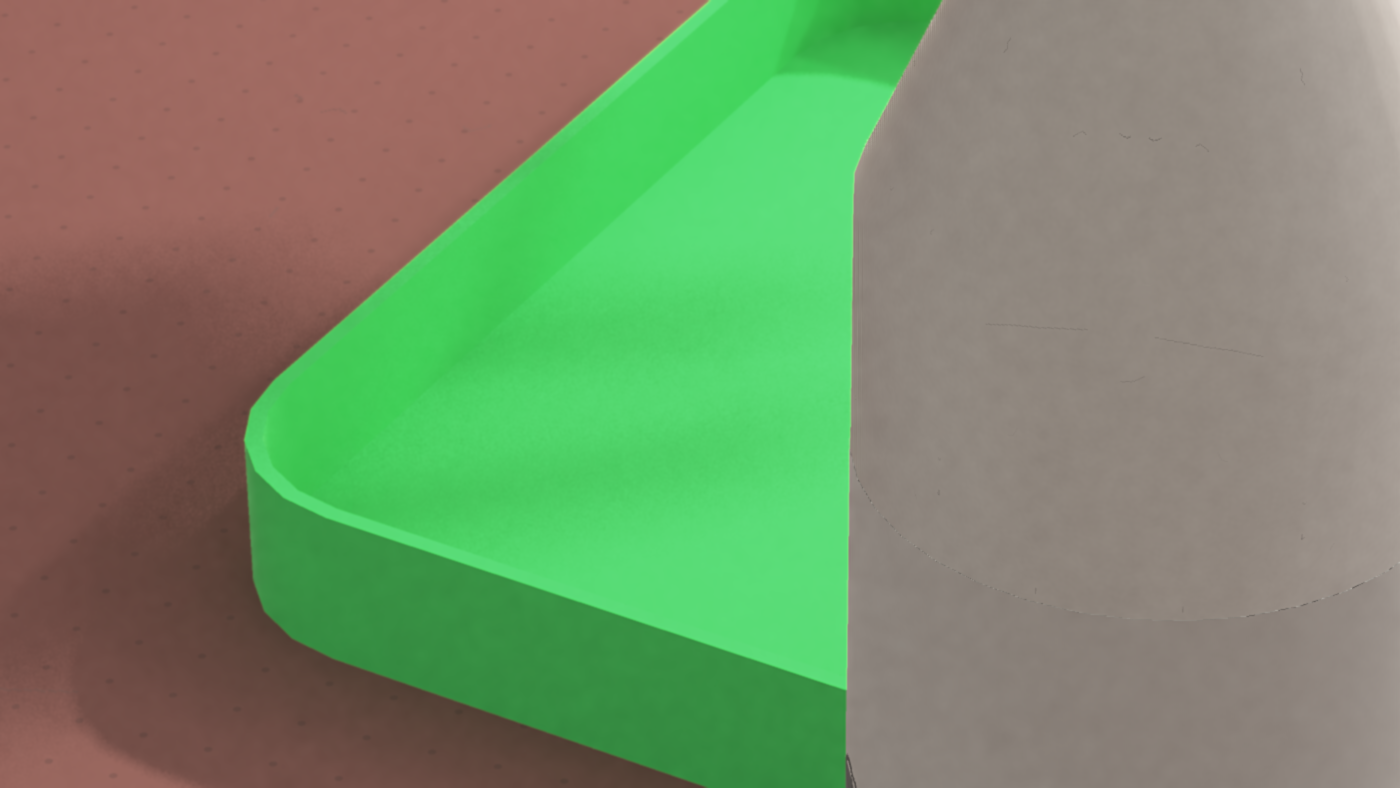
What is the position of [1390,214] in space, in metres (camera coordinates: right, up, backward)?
(0.080, 0.021, -0.624)

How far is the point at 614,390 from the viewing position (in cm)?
94.7

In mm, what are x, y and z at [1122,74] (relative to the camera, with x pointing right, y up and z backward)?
(48, 36, -614)

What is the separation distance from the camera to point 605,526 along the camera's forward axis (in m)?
0.912

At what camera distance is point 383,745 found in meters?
0.866

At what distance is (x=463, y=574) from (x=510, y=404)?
0.284 ft

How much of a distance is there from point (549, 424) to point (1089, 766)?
298 mm

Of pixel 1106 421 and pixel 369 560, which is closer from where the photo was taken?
pixel 1106 421

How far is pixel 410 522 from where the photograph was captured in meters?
0.913

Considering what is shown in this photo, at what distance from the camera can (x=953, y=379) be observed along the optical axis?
2.076 ft

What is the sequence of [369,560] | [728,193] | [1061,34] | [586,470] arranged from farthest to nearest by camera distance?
1. [728,193]
2. [586,470]
3. [369,560]
4. [1061,34]

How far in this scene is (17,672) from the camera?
0.883 meters

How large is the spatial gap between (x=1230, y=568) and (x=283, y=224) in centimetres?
39.4

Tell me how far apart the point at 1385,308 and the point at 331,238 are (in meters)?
0.399

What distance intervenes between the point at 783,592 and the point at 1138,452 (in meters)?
0.274

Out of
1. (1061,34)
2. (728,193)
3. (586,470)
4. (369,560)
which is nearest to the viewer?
(1061,34)

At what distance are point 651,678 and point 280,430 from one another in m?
0.090

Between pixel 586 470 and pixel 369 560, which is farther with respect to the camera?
pixel 586 470

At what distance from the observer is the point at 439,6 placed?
1.067 meters

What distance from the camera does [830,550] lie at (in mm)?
906

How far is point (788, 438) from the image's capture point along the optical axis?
0.934 metres

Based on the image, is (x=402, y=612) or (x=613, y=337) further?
(x=613, y=337)

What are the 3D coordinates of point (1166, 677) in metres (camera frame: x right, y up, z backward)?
(0.056, -0.034, -0.643)
